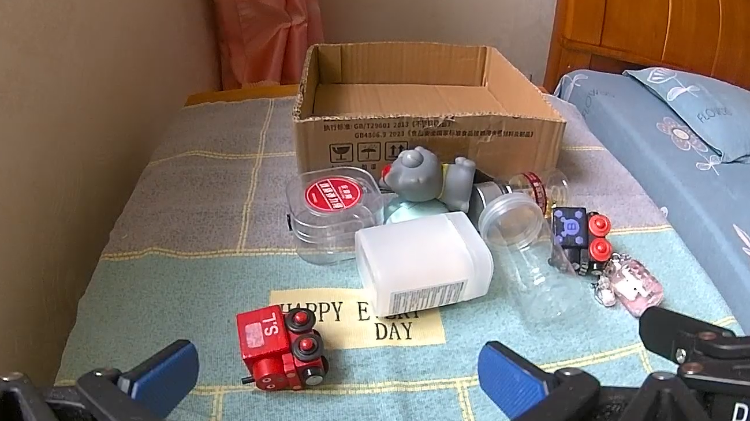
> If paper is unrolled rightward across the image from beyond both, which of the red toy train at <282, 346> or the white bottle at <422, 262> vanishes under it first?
The red toy train.
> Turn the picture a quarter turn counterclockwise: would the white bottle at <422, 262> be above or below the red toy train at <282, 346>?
Above.
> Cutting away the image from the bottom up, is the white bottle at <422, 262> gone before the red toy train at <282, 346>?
No.
